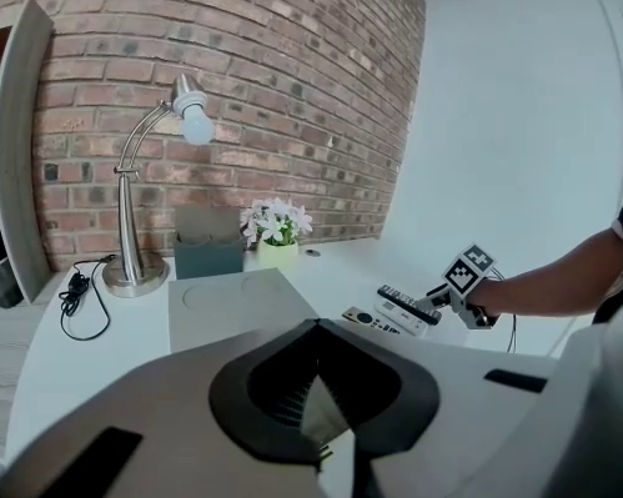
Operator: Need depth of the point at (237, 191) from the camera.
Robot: 50.5 cm.
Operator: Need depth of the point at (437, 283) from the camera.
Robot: 65.7 cm.
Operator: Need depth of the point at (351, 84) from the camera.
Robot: 53.5 cm.
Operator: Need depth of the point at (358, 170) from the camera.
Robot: 74.9 cm.
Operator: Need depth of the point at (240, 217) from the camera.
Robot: 47.7 cm.
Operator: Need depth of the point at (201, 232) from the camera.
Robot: 43.0 cm.
